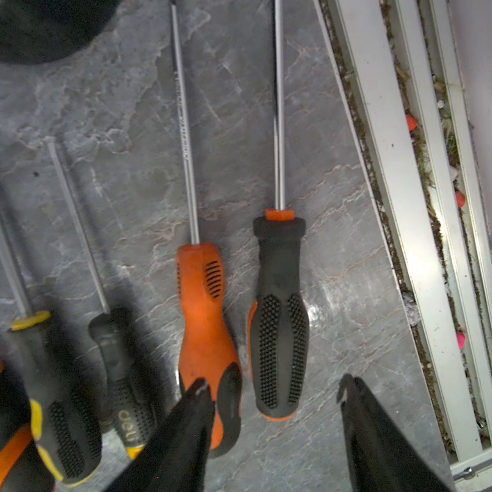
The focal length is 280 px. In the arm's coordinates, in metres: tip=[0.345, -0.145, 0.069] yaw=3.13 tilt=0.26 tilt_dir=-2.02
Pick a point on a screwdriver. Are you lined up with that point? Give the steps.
Screwdriver: at (279, 319)
Spot straight below the gripper: (268, 345)
Error right in the picture: about 0.004 m
Error up in the picture: about 0.011 m
Picture right, in the arm's axes = (cos(yaw), sin(yaw)) = (cos(3.13), sin(3.13)) = (-1.000, 0.012)
Picture up, in the arm's axes = (-sin(yaw), cos(yaw)) = (-0.012, -1.000)
Move = error right * picture right + error up * picture up = 0.004 * (-1.000, 0.012) + 0.011 * (-0.012, -1.000) = (-0.004, -0.011) m
Target = tip + move = (0.345, -0.145) + (-0.004, -0.011) = (0.341, -0.156) m
Distance to move = sqrt((-0.004)^2 + (-0.011)^2) = 0.012 m
Lined up (within 0.02 m)? 0.012 < 0.02, so yes
